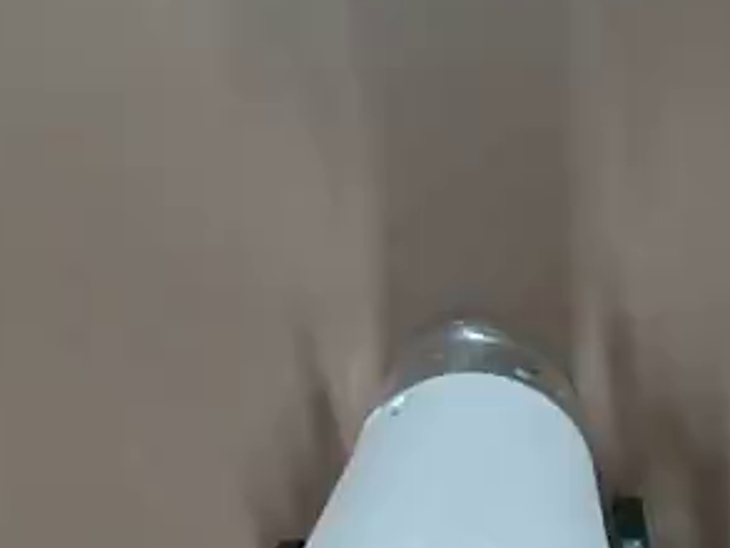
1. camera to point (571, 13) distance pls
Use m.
about 0.279 metres
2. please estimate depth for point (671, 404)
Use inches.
about 11.5 inches
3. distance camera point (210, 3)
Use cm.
about 29.4 centimetres
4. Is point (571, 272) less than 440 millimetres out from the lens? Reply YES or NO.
YES
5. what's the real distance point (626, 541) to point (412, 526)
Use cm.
about 14.7 centimetres
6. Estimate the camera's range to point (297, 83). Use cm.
about 29.4 centimetres
